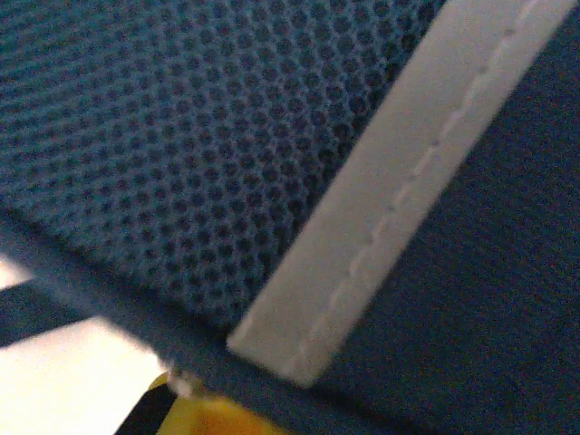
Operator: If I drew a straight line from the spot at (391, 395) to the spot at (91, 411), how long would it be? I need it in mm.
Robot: In the real scene, the spot at (391, 395) and the spot at (91, 411) are separated by 159 mm, point to point.
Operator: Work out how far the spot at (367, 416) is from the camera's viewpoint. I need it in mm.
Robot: The range from the camera to the spot at (367, 416) is 58 mm.
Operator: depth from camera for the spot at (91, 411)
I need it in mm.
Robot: From the lens, the spot at (91, 411) is about 160 mm away.
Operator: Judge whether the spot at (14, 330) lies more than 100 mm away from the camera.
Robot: yes
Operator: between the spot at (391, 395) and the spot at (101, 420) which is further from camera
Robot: Of the spot at (391, 395) and the spot at (101, 420), the more remote from the camera is the spot at (101, 420).
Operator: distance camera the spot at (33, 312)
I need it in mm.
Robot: The distance from the camera to the spot at (33, 312) is 178 mm.
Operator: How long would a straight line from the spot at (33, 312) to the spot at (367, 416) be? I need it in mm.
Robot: The segment joining the spot at (33, 312) and the spot at (367, 416) has a length of 186 mm.
